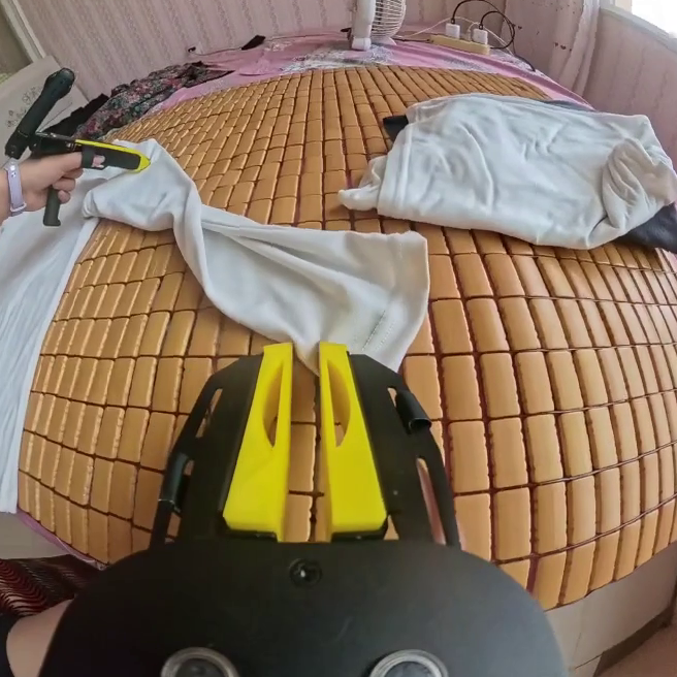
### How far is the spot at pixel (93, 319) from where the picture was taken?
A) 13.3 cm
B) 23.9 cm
B

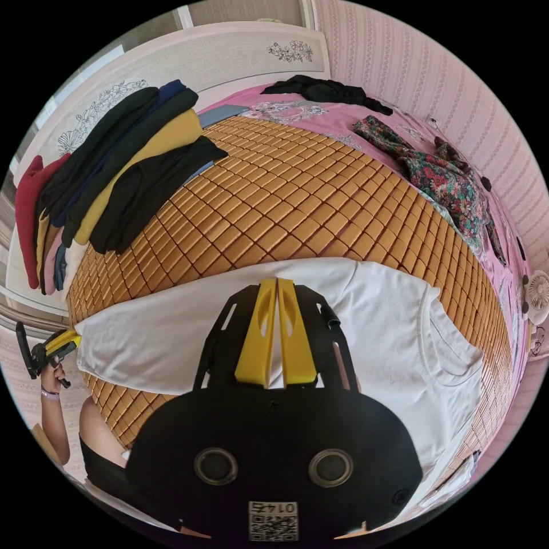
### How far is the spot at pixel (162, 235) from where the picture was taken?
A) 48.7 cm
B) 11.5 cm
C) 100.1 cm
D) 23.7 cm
D

